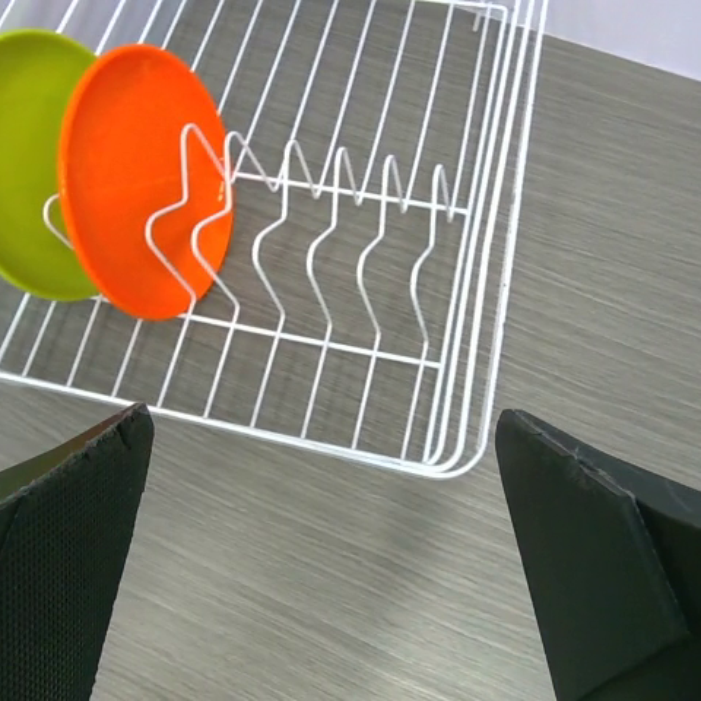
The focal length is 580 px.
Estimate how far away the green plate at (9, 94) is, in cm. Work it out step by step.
Actual size ≈ 13.1 cm
Opposite edges: (17, 31), (18, 286)
Size in pixels = √((18 - 17)² + (286 - 31)²) = 255 px
Depth = focal length × actual size / size in pixels = 580 × 13.1 / 255 = 29.8 cm
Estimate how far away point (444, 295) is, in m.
0.384
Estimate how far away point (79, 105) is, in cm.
26.4
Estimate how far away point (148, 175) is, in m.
0.325
